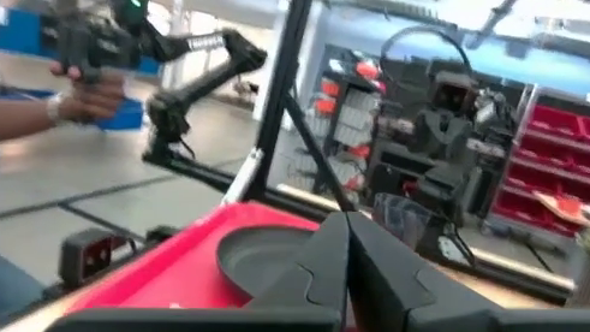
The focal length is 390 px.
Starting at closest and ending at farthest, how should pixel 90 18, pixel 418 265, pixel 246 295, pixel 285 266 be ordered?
pixel 418 265 → pixel 246 295 → pixel 285 266 → pixel 90 18

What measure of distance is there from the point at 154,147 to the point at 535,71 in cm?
422.0

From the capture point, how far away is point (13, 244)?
198.2cm

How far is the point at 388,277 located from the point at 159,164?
2.860ft

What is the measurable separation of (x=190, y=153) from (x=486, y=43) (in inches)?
162.51

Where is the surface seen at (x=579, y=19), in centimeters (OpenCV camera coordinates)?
(284.2, -145.7, 371.5)

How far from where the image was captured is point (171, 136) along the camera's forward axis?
2.848 feet

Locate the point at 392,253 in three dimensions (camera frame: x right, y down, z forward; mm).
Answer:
(19, 17, 77)

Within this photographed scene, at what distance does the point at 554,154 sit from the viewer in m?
3.453

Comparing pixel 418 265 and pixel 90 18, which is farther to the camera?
pixel 90 18

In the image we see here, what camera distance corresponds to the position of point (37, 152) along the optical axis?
3.261m

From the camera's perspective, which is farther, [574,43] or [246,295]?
[574,43]

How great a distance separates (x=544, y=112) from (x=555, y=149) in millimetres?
355

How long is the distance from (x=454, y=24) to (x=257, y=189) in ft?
14.457

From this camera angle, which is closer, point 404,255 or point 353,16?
point 404,255

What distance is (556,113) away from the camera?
11.263ft

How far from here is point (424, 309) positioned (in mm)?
56

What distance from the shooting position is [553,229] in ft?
11.278

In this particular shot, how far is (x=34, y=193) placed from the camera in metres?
2.538

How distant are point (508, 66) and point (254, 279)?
436.4 cm

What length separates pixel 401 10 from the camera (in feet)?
15.001

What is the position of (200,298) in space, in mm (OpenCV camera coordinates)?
(-104, 146, 431)

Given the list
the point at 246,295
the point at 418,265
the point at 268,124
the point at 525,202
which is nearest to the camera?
the point at 418,265
